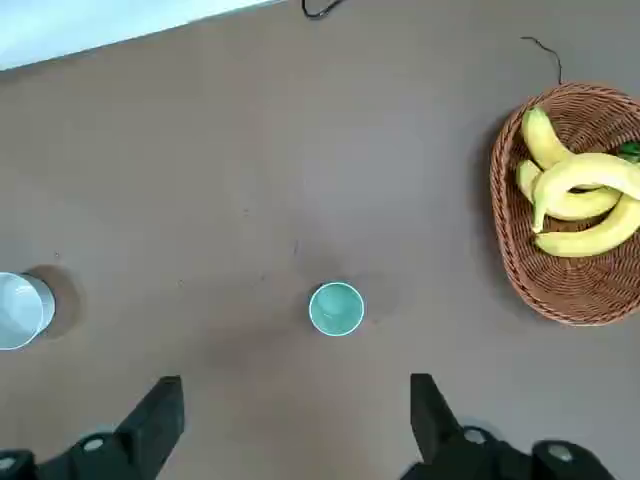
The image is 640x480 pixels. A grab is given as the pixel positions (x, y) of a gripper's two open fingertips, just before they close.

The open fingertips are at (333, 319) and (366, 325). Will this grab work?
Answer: No

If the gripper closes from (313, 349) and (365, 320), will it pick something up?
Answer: No

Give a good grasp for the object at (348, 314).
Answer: [[308, 318], [367, 307]]

